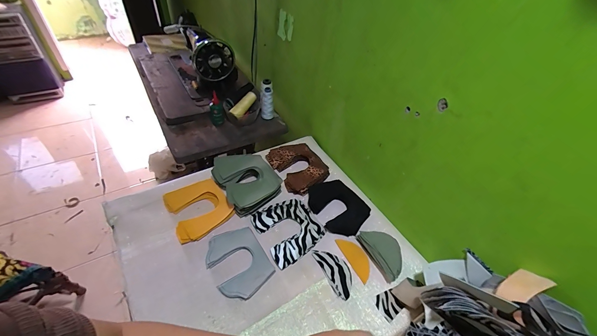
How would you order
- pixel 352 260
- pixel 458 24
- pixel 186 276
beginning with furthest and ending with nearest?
pixel 352 260 > pixel 186 276 > pixel 458 24

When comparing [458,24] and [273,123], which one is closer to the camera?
[458,24]

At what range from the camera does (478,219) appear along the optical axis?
0.504m

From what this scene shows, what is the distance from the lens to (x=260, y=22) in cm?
94.1

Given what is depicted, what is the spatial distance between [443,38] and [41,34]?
269.6 centimetres

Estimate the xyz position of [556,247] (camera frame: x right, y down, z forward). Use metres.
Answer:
(0.397, 0.122, 0.416)

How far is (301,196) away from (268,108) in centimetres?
37.2

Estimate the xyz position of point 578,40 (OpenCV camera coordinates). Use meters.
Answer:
(0.339, -0.154, 0.328)

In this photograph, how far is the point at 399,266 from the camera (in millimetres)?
597

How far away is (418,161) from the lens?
57.6cm

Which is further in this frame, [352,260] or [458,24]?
[352,260]

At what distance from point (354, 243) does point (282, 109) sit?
556 mm

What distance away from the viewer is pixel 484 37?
40.7 centimetres

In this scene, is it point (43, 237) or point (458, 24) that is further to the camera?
point (43, 237)

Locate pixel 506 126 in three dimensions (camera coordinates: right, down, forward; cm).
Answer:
(31.8, -6.3, 41.4)

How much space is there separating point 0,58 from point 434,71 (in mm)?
2603

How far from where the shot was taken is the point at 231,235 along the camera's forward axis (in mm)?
637

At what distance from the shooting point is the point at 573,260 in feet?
1.323

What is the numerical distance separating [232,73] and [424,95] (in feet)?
2.221

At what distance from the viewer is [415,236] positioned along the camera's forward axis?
655mm

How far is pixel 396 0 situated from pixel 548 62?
27.4cm

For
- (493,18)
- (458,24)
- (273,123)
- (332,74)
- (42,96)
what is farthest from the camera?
(42,96)

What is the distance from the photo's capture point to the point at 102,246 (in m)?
1.313
